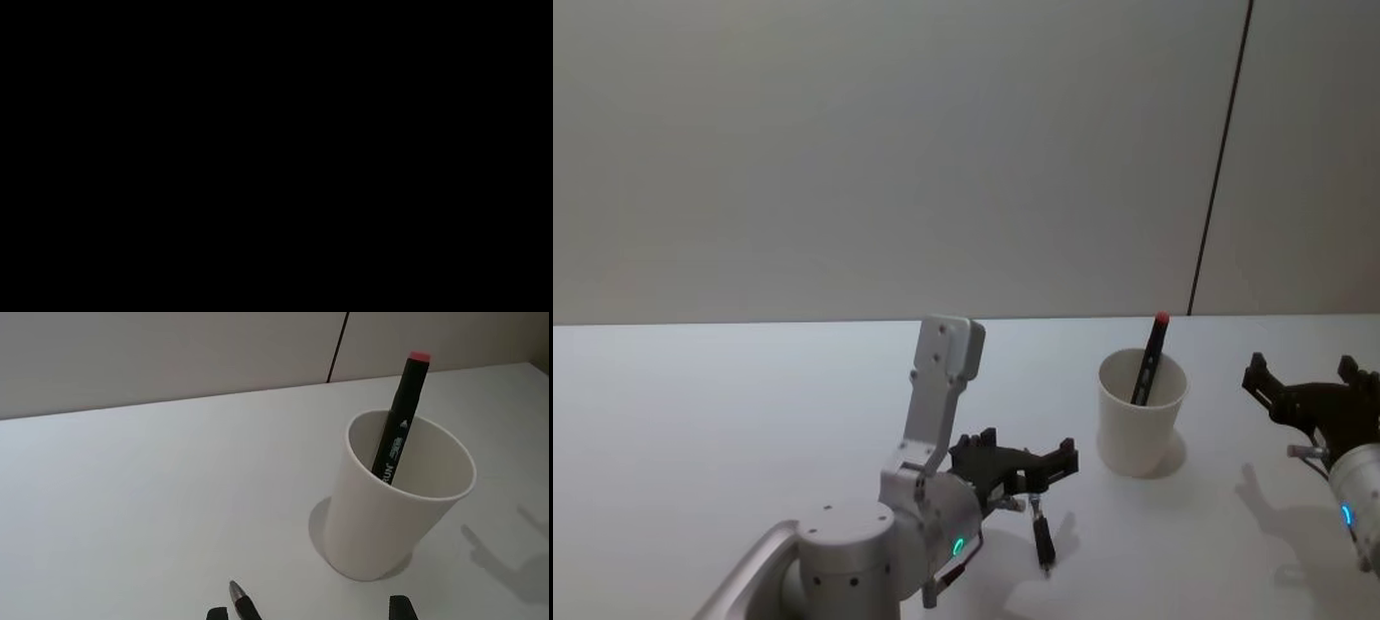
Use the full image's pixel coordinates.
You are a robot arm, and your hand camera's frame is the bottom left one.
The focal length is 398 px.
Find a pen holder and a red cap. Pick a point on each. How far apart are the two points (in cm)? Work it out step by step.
Pen holder: pixel (372, 531), depth ≈ 25.5 cm
Red cap: pixel (419, 356), depth ≈ 25.3 cm
Gap in the image plane ≈ 11.6 cm
Depth gap = 25.5 − 25.3 = 0.2 cm
Distance = √(gap in the image plane² + depth gap²) = √(11.6² + 0.2²) = 11.6 cm
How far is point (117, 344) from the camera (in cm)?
35.1
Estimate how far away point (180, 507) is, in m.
0.316
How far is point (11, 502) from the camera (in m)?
0.281
